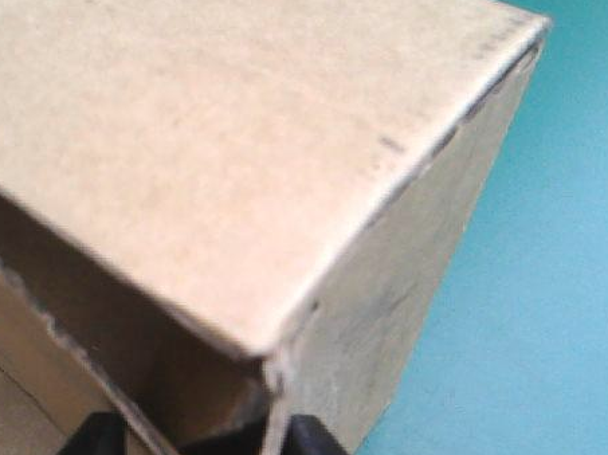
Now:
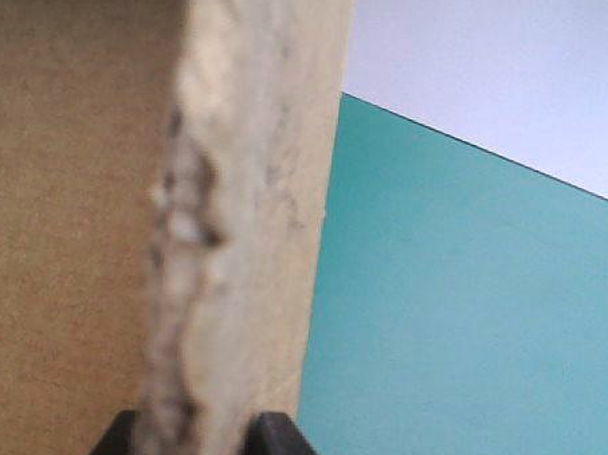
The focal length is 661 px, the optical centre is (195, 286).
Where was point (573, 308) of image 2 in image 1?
out of view
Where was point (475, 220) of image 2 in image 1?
out of view
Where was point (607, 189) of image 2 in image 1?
out of view
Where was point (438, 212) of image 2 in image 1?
out of view
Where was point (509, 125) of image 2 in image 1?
out of view
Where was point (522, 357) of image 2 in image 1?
out of view
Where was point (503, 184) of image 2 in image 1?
out of view
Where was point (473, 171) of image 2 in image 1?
out of view
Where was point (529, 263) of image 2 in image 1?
out of view
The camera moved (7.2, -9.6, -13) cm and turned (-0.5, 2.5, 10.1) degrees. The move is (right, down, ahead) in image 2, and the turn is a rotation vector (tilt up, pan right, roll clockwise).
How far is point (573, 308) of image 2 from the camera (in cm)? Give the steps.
In image 1: out of view, so can't triangulate
Depth by eye ≈ 43.3 cm
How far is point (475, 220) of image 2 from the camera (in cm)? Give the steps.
In image 1: out of view, so can't triangulate
Depth by eye ≈ 47.1 cm
